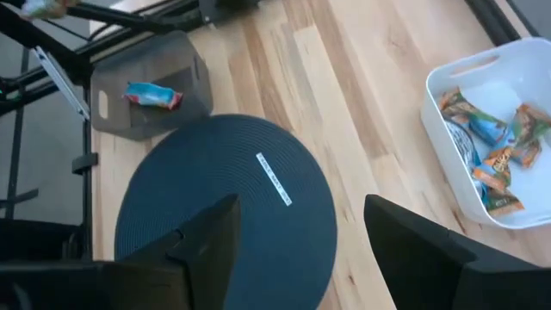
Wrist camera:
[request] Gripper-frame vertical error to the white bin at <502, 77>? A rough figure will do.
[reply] Up by 3 cm.
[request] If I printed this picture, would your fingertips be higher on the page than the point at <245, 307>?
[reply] Yes.
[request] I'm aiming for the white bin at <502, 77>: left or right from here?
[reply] Right.
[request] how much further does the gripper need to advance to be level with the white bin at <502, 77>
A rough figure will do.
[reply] 29 cm.
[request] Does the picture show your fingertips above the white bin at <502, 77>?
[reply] No.
